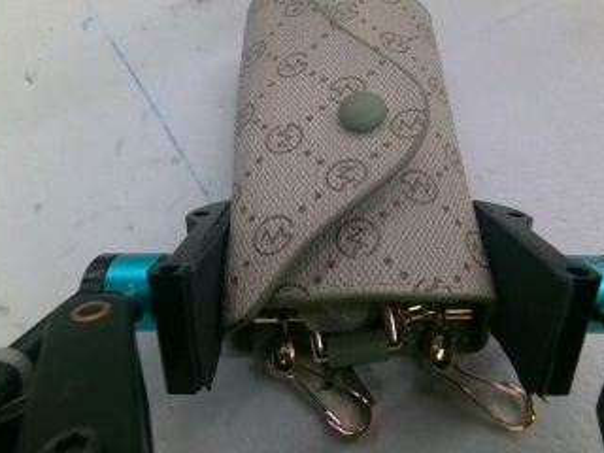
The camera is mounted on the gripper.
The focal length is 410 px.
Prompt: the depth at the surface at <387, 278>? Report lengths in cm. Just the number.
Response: 7.8

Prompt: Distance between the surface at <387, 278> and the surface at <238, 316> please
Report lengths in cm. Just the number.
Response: 2.9

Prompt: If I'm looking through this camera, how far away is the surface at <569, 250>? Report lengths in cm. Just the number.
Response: 11.1

